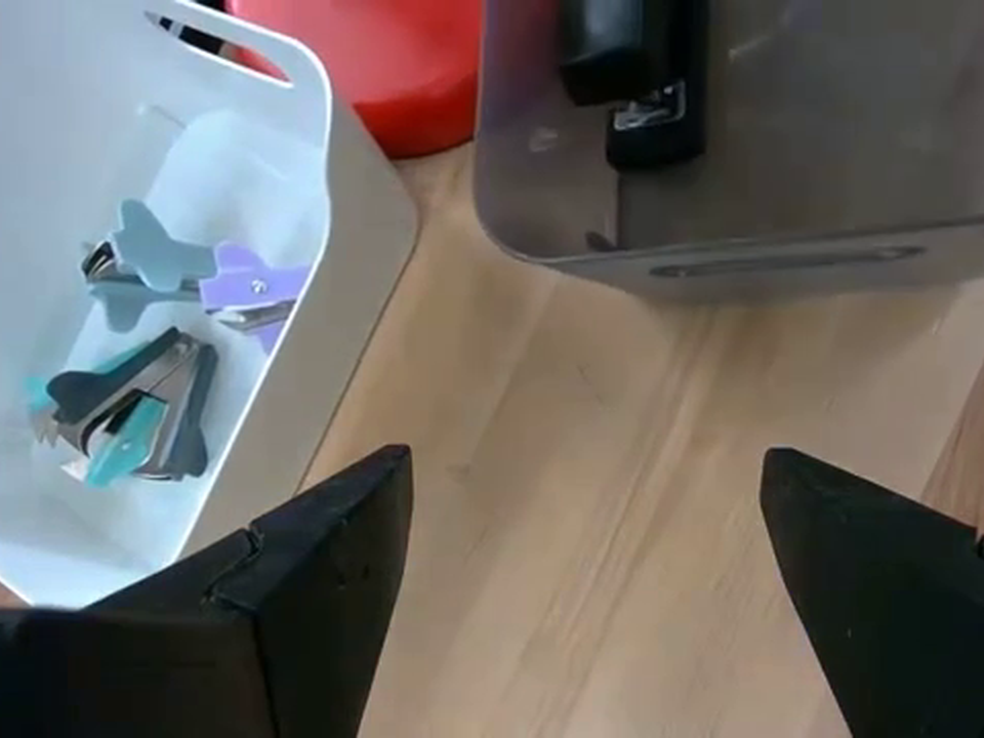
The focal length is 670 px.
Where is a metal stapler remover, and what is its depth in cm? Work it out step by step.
Location: (124, 411)
Edge pixels: (123, 355), (133, 474)
Apparent size = sqrt((133 - 123)**2 + (474 - 355)**2) = 119 px
Physical size ~ 4.4 cm
Depth = focal length * physical size / apparent size = 670 * 4.4 / 119 = 24.8 cm
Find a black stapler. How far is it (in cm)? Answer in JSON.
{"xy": [634, 42], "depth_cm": 18.9}
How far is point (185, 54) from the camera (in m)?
0.23
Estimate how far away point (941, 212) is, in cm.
21.2
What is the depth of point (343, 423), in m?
0.25
